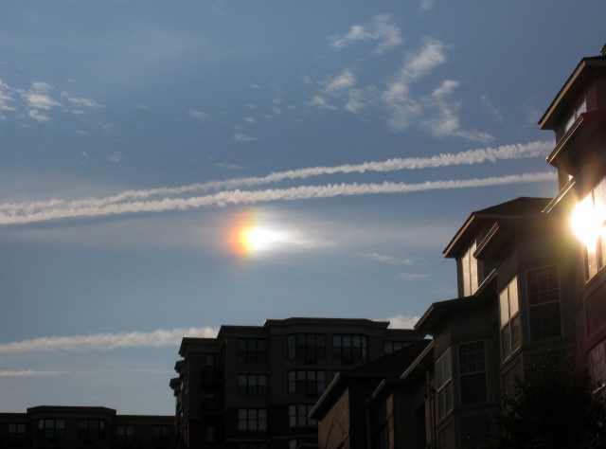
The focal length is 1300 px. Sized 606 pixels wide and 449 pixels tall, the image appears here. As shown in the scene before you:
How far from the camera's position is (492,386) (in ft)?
130

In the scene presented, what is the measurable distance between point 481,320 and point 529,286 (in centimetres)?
584

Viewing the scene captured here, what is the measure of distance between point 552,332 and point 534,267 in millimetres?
1894

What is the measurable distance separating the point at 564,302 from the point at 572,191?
10.3ft

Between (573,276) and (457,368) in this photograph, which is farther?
(457,368)

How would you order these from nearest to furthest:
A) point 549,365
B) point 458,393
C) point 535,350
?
point 549,365
point 535,350
point 458,393

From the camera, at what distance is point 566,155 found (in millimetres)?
32781

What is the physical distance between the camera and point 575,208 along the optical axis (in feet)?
107

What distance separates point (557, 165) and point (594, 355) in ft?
17.4

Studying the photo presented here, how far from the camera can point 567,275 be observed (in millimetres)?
34125

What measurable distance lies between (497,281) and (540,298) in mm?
3301

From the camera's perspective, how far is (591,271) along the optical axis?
31.7 m

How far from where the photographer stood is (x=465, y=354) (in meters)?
41.2

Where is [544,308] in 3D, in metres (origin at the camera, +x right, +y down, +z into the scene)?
(6.45, 2.24, 34.59)

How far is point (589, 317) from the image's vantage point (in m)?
31.8

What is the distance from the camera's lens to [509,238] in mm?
36062

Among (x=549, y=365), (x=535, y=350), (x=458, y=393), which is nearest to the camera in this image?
(x=549, y=365)

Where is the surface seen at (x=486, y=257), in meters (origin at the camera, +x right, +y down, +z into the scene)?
(5.34, 0.95, 37.81)

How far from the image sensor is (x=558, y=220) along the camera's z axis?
112ft

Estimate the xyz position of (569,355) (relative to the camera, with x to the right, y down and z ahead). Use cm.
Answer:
(673, 331, 3272)

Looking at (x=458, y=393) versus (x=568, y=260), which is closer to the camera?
(x=568, y=260)

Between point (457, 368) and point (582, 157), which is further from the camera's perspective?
point (457, 368)

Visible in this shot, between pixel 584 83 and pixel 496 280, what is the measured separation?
6335 millimetres
